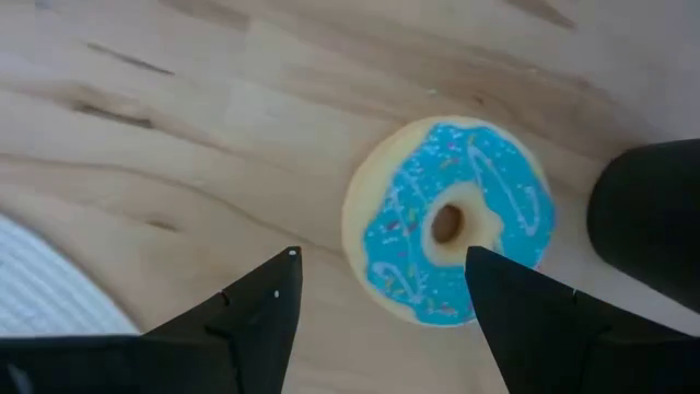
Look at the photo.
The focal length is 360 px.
Q: gap between jaw tips and the blue iced donut near x=448, y=223?
A: roughly 4.1 cm
